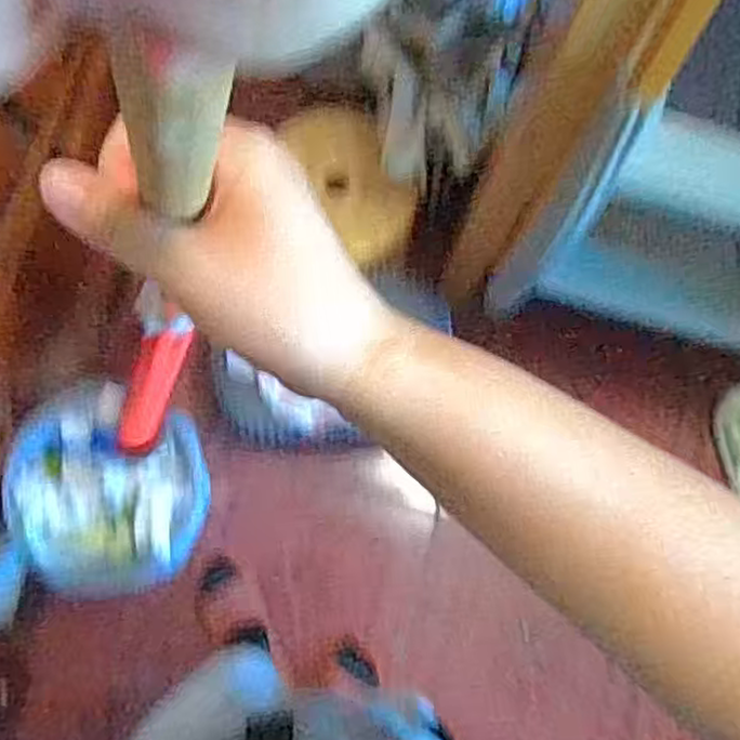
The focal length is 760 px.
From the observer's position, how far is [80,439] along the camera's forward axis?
0.998 meters

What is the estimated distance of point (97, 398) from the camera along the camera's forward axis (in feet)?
3.281

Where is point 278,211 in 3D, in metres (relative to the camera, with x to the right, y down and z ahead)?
(-0.028, -0.048, 0.230)

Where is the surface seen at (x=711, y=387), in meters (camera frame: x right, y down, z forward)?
(0.572, 0.028, 1.316)

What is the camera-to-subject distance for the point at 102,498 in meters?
0.970

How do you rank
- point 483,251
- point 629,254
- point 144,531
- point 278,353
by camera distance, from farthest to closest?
point 629,254 > point 483,251 > point 144,531 > point 278,353

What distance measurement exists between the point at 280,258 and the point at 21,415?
891 millimetres

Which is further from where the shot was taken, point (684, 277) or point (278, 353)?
point (684, 277)

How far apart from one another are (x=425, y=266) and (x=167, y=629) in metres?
0.698

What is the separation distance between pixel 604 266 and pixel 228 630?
82.5cm

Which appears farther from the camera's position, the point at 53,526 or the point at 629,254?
the point at 629,254

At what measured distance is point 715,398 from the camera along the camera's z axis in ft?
4.317

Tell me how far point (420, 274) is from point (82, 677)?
2.607 ft

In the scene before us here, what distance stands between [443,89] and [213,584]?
832mm

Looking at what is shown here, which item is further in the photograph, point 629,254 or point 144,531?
point 629,254

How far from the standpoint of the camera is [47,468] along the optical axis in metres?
0.998

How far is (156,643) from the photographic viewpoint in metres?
1.191

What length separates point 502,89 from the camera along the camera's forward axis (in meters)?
1.012

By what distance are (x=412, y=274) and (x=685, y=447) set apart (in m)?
0.580

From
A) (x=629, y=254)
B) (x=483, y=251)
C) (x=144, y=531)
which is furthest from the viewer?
(x=629, y=254)

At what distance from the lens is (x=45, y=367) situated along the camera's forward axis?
39.51 inches

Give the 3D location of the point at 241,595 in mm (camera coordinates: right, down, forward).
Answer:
(-211, 367, 1248)

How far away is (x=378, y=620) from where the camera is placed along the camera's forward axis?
1.266m
